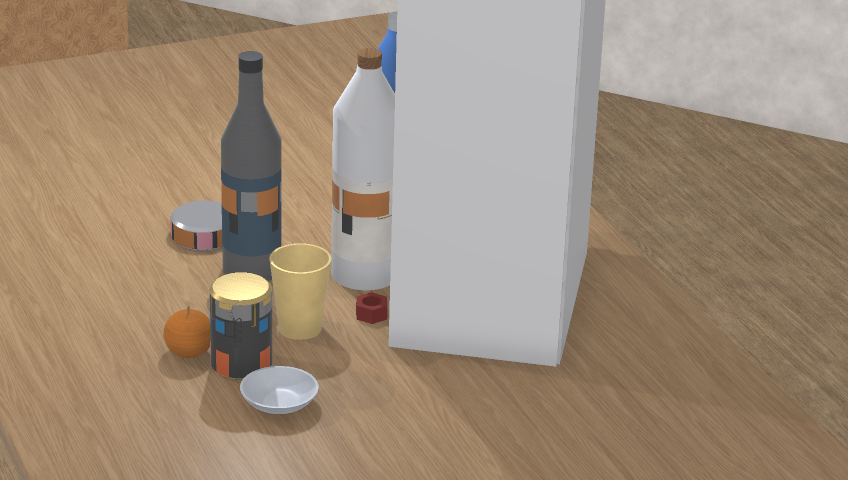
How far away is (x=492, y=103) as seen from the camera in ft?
8.491

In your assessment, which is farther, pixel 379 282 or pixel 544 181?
pixel 379 282

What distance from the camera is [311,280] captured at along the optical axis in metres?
2.727

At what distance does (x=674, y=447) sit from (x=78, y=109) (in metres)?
1.165

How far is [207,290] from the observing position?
9.430 feet

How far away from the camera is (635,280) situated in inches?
115.35

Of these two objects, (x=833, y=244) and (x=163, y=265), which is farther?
(x=833, y=244)

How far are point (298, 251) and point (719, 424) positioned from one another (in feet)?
1.829

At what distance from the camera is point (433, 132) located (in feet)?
8.592

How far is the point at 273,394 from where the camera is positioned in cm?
265.8

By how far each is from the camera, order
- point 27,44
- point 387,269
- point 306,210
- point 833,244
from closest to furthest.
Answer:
point 387,269 < point 306,210 < point 27,44 < point 833,244

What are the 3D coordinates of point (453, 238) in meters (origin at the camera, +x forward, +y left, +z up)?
(2.680, -0.035, 0.002)

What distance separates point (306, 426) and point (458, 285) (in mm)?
260

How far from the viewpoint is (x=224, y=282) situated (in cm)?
267.3

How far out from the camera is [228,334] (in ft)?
8.719

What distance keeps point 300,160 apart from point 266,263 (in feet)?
1.147

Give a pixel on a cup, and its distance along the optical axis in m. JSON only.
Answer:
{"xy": [300, 288], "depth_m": 2.730}

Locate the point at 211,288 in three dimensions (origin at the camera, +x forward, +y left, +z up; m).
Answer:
(2.663, 0.250, -0.057)
